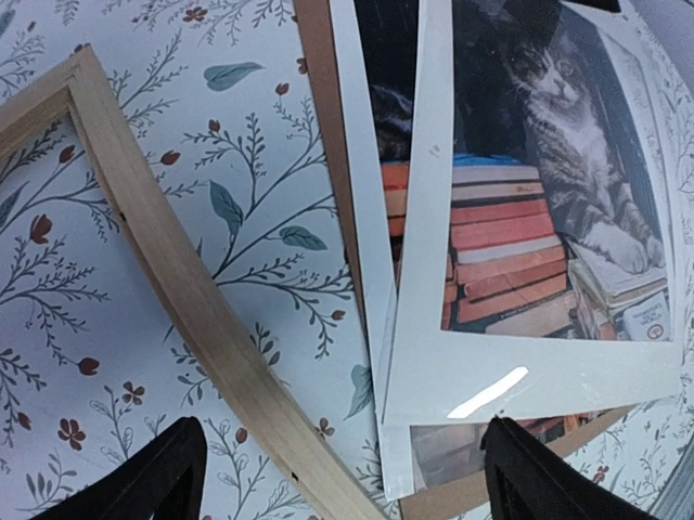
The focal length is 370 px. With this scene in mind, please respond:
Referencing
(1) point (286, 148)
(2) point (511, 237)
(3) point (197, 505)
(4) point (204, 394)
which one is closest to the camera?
(3) point (197, 505)

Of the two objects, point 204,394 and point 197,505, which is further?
point 204,394

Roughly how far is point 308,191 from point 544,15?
0.902ft

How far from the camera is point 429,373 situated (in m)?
0.180

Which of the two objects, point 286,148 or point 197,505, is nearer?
point 197,505

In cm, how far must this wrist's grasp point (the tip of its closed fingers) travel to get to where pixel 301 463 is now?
6.4

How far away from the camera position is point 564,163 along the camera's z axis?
220mm

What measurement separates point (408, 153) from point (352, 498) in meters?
0.177

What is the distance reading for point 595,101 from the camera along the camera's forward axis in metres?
0.243

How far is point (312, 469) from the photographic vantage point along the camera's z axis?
143 mm

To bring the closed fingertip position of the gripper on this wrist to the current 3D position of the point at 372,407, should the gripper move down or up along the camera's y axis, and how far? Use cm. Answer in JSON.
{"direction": "down", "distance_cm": 2.4}

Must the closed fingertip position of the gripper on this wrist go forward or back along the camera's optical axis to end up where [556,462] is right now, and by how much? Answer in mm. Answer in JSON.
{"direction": "back", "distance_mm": 29}

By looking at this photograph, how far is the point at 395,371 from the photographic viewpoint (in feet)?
0.581

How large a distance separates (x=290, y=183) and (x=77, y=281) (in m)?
0.118

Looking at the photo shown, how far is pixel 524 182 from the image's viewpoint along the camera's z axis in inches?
8.20

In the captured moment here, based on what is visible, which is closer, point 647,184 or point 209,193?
point 209,193

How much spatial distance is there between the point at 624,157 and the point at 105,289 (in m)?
0.373

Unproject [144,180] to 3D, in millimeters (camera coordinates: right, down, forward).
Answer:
(-85, -32, 141)

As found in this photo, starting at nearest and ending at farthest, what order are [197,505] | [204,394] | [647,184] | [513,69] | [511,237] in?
1. [197,505]
2. [204,394]
3. [511,237]
4. [513,69]
5. [647,184]

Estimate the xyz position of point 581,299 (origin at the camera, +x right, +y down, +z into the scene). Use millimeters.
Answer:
(157, 29, 208)

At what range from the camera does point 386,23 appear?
0.669ft

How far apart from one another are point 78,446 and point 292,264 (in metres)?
0.148

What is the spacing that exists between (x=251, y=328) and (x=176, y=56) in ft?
0.507

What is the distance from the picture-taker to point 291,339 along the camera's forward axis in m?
0.168

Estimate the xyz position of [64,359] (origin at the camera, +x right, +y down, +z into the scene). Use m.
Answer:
(-0.137, 0.051, 0.141)

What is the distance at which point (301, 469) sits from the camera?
142mm

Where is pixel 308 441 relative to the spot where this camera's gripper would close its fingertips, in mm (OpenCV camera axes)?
(-15, 28, 50)
